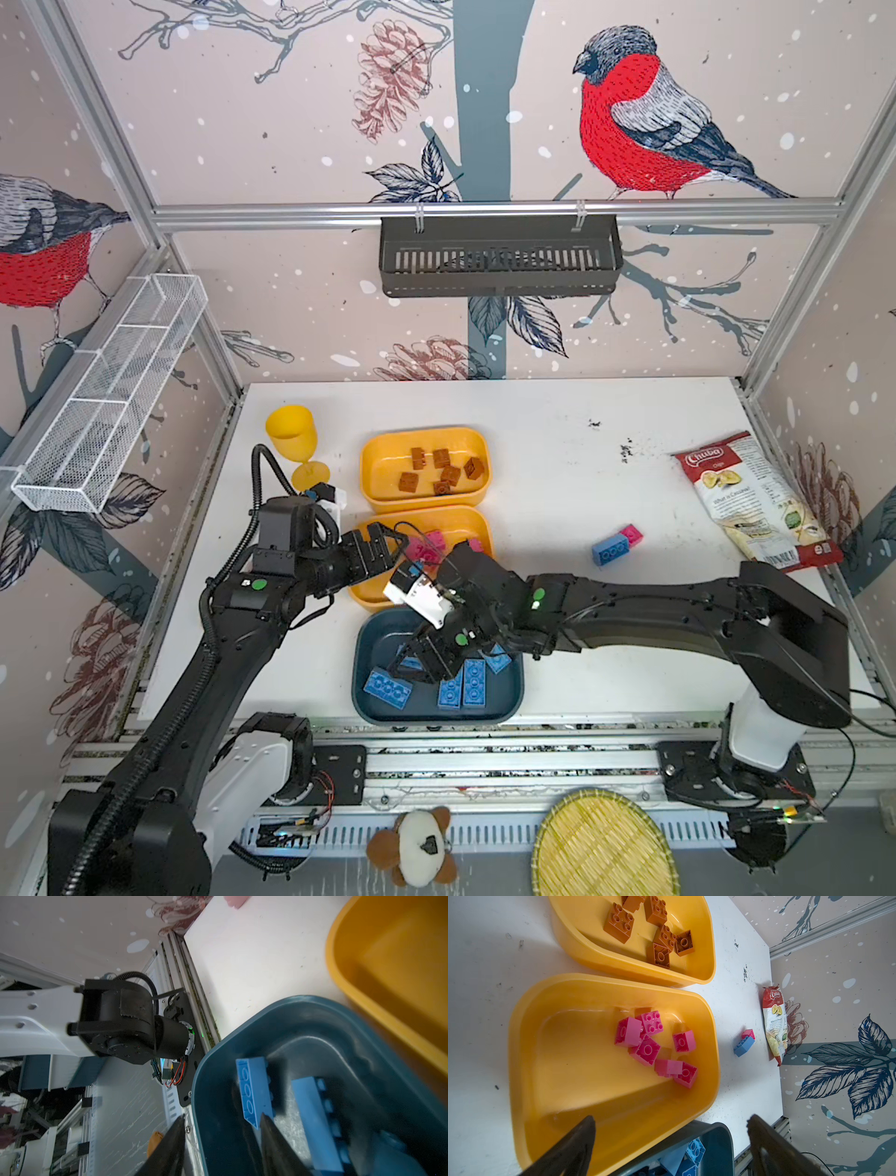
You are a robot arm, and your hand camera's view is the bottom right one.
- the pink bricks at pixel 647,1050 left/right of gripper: left
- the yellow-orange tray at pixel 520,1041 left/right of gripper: left
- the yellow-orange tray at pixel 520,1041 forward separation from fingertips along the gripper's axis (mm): 30
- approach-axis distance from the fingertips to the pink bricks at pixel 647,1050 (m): 0.127
